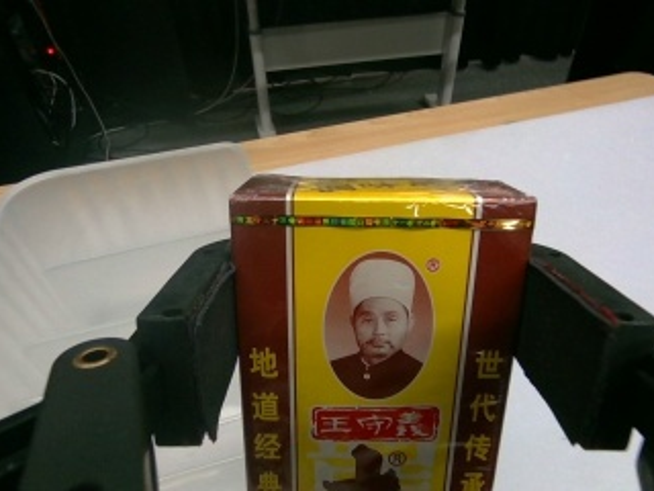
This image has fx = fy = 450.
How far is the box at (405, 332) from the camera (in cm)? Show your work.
Physical span ≈ 5.4 cm
Opposite edges: (240, 332), (514, 332)
Span in pixels = 514 - 240 = 274 px
Distance = focal length * physical span / span in pixels = 450 * 5.4 / 274 = 8.9 cm
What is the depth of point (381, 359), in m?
0.089
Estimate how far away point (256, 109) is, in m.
1.728
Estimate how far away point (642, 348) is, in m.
0.065
